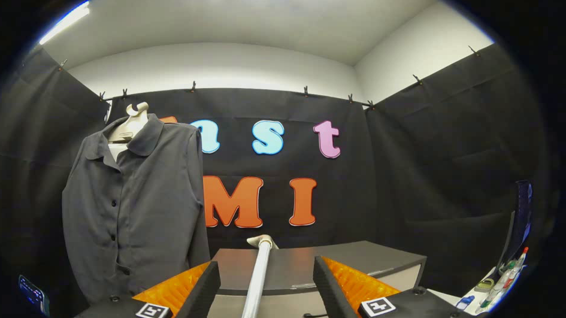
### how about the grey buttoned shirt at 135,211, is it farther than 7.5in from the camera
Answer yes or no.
Yes

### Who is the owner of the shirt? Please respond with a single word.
Unknown

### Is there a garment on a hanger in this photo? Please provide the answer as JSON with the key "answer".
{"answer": "yes"}

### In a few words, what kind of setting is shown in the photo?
An indoor space with black curtains

